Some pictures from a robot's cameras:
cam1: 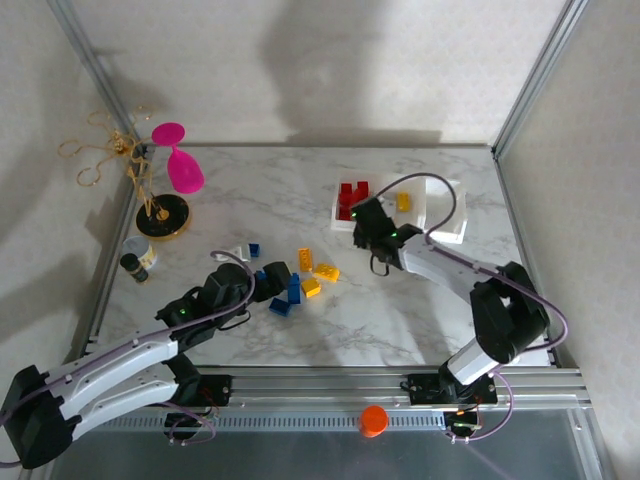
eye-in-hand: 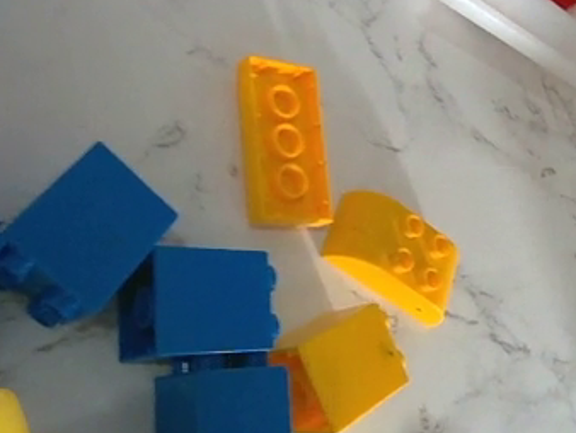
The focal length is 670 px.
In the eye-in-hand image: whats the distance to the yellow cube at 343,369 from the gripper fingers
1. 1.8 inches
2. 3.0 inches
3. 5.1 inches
3
